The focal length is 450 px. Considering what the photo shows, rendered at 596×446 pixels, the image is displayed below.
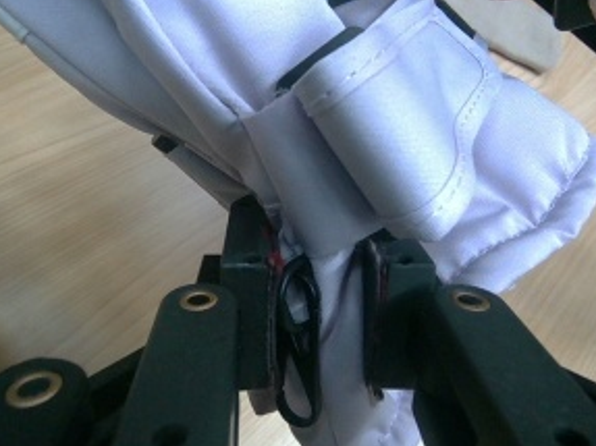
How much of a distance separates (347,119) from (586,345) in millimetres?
287

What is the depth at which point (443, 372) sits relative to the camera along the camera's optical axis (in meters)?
0.074

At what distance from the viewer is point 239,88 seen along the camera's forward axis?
8.3 cm

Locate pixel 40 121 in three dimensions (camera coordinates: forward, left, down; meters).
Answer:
(0.240, 0.144, -0.057)

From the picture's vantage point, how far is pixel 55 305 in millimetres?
202

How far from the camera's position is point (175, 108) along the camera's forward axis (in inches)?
3.55

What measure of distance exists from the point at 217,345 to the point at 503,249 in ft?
0.227

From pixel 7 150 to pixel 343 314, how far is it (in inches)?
8.67

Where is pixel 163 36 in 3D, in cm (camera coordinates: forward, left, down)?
(7.8, 2.4, -3.3)

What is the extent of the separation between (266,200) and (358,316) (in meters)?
0.029

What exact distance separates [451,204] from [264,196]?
35mm

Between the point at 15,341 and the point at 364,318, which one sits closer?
the point at 364,318

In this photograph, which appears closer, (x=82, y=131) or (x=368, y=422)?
(x=368, y=422)

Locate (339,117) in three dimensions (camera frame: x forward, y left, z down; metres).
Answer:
(0.076, -0.007, -0.018)

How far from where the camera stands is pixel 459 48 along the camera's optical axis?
0.096 m

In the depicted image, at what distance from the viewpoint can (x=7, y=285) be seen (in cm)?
19.9

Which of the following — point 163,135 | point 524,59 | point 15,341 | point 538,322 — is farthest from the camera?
point 524,59

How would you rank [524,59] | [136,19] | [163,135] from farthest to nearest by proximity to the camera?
[524,59] > [163,135] > [136,19]

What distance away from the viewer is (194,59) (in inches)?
3.20

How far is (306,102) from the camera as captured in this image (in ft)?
0.251

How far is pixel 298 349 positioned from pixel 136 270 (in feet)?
0.513

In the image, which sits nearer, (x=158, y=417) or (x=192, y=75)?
(x=158, y=417)

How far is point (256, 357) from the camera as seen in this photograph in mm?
79
